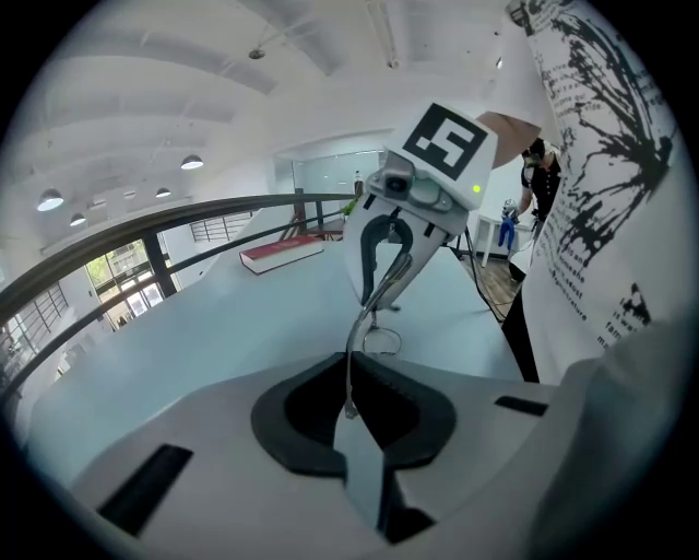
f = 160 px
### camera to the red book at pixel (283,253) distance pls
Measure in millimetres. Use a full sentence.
From the lens, the red book at pixel (283,253) is about 539 mm away.

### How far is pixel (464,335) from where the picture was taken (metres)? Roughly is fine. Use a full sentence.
In camera coordinates, pixel (464,335) has a depth of 0.21 m.

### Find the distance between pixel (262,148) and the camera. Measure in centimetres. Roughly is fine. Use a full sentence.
In camera coordinates, pixel (262,148) has a depth of 339 cm.

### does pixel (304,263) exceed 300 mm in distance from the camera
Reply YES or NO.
YES.

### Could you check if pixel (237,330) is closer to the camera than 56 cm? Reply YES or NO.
YES.

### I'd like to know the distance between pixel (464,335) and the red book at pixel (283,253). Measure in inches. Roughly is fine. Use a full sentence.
The Euclidean distance from pixel (464,335) to the red book at pixel (283,253) measures 21 in.

